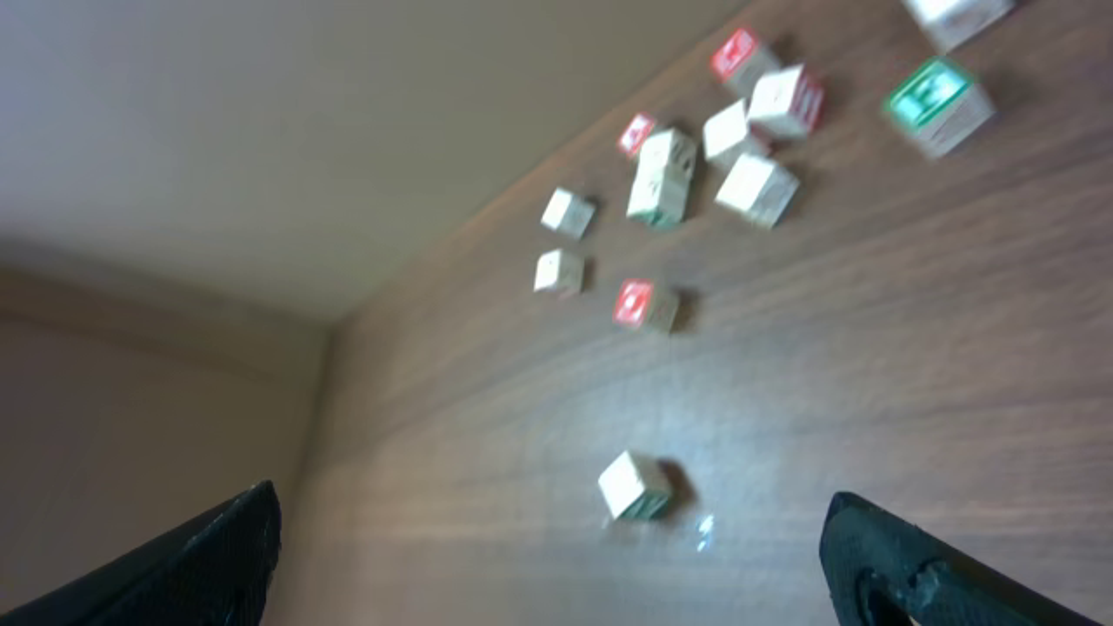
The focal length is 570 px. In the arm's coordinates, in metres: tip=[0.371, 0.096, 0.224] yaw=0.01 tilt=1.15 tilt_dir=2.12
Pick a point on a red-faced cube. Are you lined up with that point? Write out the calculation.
Red-faced cube: pixel (647, 305)
Going straight down, the gripper lands at: (976, 568)
Offset right in the picture ≈ -0.138 m
Offset up in the picture ≈ 0.167 m
Picture right, in the arm's axes = (cos(yaw), sin(yaw)) = (cos(0.01), sin(0.01)) = (1.000, 0.010)
Picture up, in the arm's axes = (-sin(yaw), cos(yaw)) = (-0.010, 1.000)
Move = offset right × picture right + offset up × picture up = -0.138 × (1.000, 0.010) + 0.167 × (-0.010, 1.000) = (-0.140, 0.166) m
Target = tip + move = (0.371, 0.096) + (-0.140, 0.166) = (0.231, 0.262) m
Length of the move = √((-0.140)² + 0.166²) = 0.217 m
Lined up (within 0.02 m)? 0.217 ≥ 0.02, so no
